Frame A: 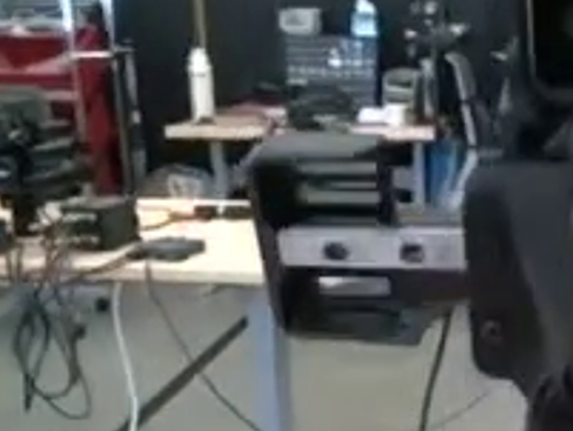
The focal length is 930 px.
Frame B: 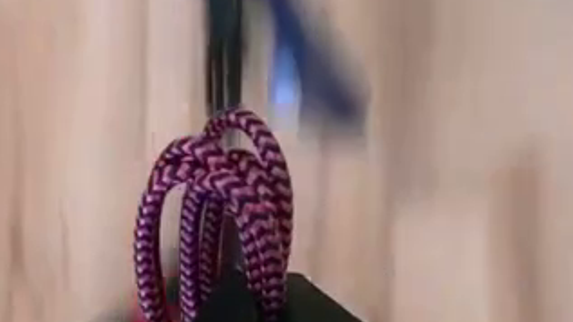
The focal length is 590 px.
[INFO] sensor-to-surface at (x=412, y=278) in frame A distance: 0.24 metres
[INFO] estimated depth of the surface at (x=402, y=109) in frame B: 0.29 metres
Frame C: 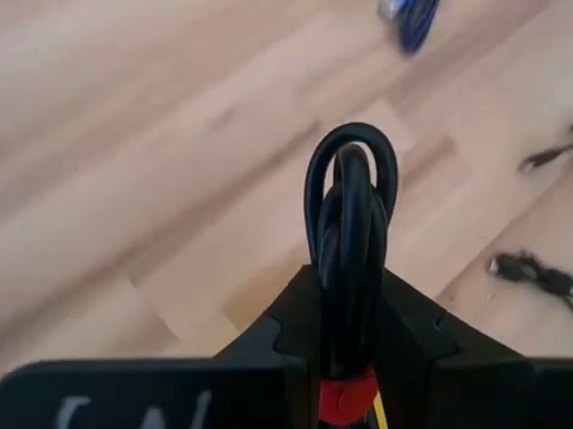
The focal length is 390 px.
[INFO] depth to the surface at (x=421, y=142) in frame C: 0.27 metres
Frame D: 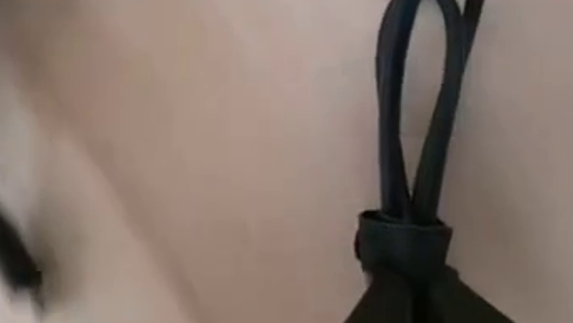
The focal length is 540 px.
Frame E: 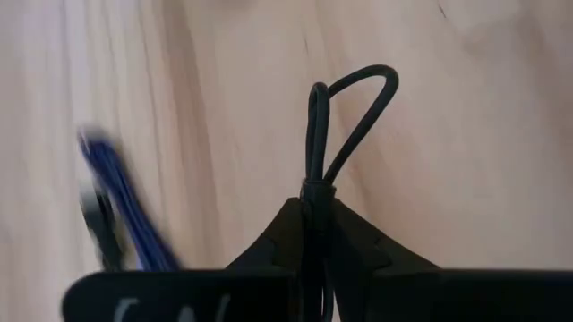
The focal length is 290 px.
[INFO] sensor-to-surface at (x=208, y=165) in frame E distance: 0.24 metres
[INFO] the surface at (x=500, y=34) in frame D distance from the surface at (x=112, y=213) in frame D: 0.09 metres
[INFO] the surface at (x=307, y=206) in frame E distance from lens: 0.10 metres
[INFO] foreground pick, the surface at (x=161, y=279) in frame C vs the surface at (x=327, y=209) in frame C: the surface at (x=327, y=209) in frame C
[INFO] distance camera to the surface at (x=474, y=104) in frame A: 3.88 metres
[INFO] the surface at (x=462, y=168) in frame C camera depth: 0.28 metres
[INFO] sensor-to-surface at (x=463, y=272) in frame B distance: 0.27 metres
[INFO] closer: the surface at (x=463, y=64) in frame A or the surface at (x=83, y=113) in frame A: the surface at (x=463, y=64) in frame A
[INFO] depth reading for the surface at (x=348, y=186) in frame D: 0.12 metres
